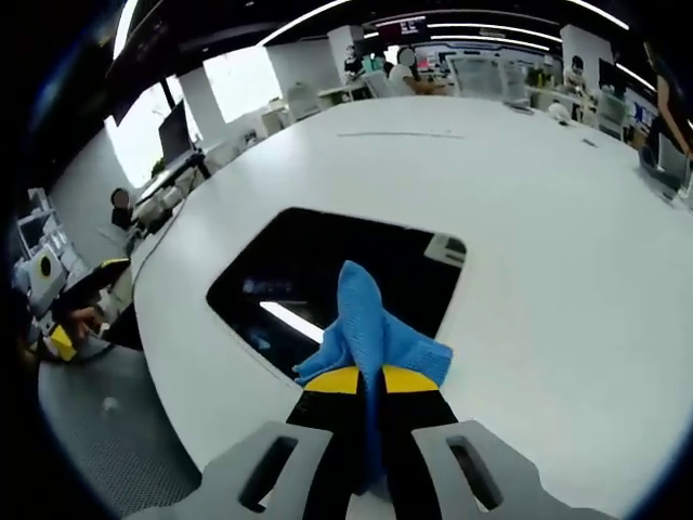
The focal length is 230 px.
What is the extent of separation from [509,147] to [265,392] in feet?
1.56

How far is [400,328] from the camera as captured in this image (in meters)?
0.12

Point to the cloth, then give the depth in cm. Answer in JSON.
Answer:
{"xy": [363, 325], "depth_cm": 11.1}

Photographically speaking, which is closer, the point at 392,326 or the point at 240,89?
the point at 392,326

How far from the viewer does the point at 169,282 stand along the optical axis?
0.26 meters

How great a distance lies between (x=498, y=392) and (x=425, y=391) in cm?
6.3

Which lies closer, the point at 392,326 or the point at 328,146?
the point at 392,326

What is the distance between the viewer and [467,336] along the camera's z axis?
0.426ft

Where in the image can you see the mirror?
(325, 271)

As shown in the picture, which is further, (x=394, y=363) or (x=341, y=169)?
(x=341, y=169)

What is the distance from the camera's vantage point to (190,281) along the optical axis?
24.5cm

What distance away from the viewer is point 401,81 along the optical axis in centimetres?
153.4

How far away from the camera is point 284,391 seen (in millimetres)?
132

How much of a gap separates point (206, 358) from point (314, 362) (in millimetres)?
127

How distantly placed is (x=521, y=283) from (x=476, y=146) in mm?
286

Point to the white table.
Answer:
(563, 217)

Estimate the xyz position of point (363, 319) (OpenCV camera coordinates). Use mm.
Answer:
(1, 27, 113)

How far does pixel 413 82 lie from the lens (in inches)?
60.37

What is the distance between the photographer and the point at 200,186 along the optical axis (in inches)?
23.41

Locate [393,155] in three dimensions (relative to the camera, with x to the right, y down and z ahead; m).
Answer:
(0.053, -0.178, 0.338)
